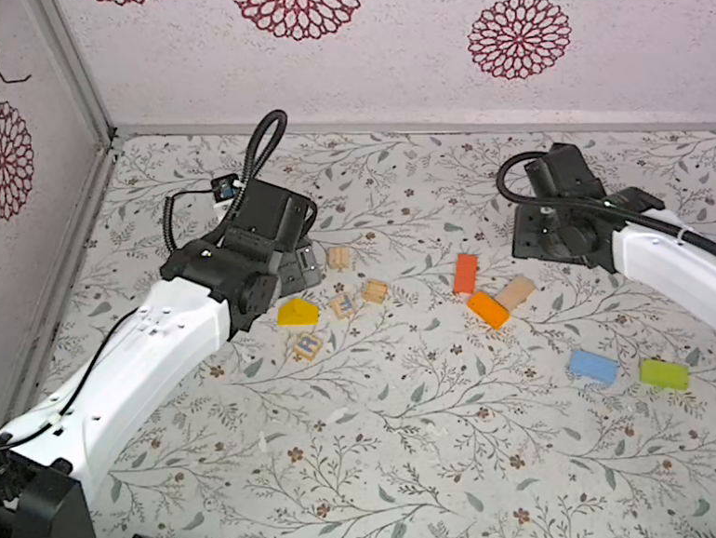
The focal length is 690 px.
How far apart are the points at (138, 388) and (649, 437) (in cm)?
67.1
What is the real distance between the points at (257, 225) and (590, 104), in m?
0.806
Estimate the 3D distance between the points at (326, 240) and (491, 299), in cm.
27.3
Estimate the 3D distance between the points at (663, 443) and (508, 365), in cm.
21.6
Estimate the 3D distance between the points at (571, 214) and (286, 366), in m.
0.470
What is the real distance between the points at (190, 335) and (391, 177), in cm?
67.1
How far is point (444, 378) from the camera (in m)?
0.940
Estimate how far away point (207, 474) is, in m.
0.860
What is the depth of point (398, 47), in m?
1.161
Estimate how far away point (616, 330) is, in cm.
98.6
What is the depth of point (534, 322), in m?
0.997
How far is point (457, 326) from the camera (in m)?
0.996
